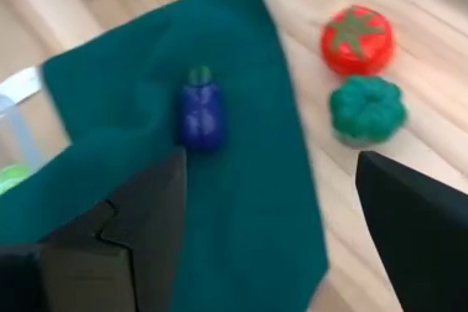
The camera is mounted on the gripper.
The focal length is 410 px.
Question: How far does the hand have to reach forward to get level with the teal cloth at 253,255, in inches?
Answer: 4.7 in.

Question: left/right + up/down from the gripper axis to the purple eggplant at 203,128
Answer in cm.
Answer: Left 3.0 cm, down 6.6 cm.

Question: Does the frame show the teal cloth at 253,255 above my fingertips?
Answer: No.

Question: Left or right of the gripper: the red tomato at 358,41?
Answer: Right.

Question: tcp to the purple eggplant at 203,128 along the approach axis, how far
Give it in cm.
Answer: 17.1 cm.

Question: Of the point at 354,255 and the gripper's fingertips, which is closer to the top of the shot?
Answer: The gripper's fingertips.

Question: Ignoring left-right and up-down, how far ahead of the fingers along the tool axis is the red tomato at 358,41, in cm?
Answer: 19.0 cm.

